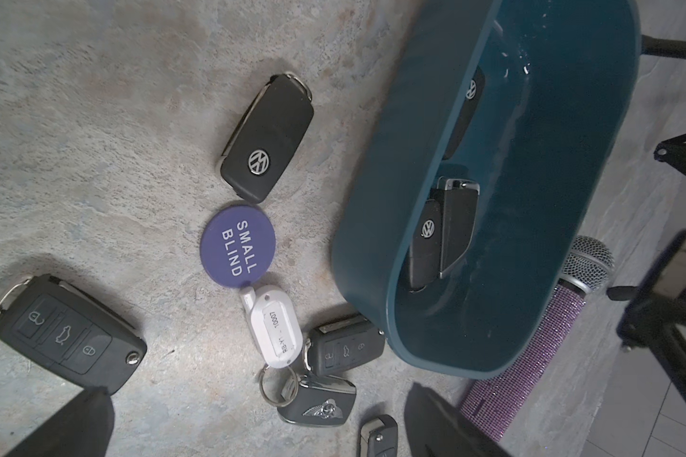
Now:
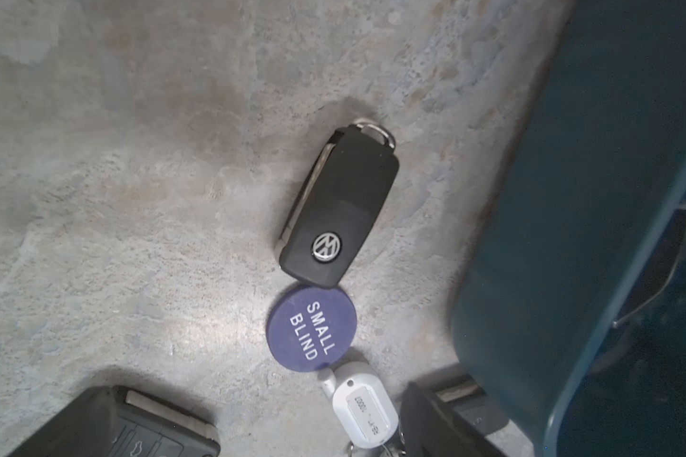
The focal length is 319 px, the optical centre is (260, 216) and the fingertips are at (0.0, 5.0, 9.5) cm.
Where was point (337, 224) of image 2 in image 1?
[268, 144]
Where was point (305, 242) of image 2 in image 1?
[243, 153]
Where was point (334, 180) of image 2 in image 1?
[268, 109]
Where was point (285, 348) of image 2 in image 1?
[215, 261]
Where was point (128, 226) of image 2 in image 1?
[90, 114]
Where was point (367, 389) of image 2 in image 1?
[280, 306]
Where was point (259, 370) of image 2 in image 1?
[189, 283]
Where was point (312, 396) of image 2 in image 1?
[233, 317]
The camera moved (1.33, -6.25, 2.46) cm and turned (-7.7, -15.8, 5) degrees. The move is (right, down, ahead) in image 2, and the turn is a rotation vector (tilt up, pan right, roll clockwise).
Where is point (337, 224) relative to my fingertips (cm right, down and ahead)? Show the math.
Same point in image 1: (268, 144)
Lens distortion: small
With the camera's turn undone = (268, 144) rotated by (7.7, 15.8, -5) degrees = (352, 88)
Disparity in y = 88 - 224 = -136 px
Pixels from centre = 88 - 216 = -128 px
Depth = (focal length · move down - pixels from centre · move ahead) / disparity = (319 · (-6.25) - (-128) · 2.46) / (-136) = (-1993.75 - (-314.88)) / (-136) = -1678.87 / (-136) = 12.3 cm
Right of the camera = (x - centre x) · depth / focal length = (337 - 260) · 12.3 / 319 = 3.0 cm
Down from the camera = (y - centre y) · depth / focal length = (224 - 216) · 12.3 / 319 = 0.3 cm
Offset = (right, down, depth) - fingertips = (3.0, 0.3, 12.3) - (0.0, 5.0, 9.5) = (3.0, -4.7, 2.8) cm
Is that point where the fingertips would close? no
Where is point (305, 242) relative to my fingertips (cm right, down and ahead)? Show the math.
Same point in image 1: (243, 153)
Lens distortion: small
With the camera's turn undone = (243, 153) rotated by (7.7, 15.8, -5) degrees = (325, 103)
Disparity in y = 103 - 242 = -139 px
Pixels from centre = 103 - 216 = -113 px
Depth = (focal length · move down - pixels from centre · move ahead) / disparity = (319 · (-6.25) - (-113) · 2.46) / (-139) = (-1993.75 - (-277.98)) / (-139) = -1715.77 / (-139) = 12.3 cm
Right of the camera = (x - centre x) · depth / focal length = (305 - 260) · 12.3 / 319 = 1.7 cm
Down from the camera = (y - centre y) · depth / focal length = (242 - 216) · 12.3 / 319 = 1.0 cm
Offset = (right, down, depth) - fingertips = (1.7, 1.0, 12.3) - (0.0, 5.0, 9.5) = (1.7, -4.0, 2.8) cm
Is that point where the fingertips would close? no
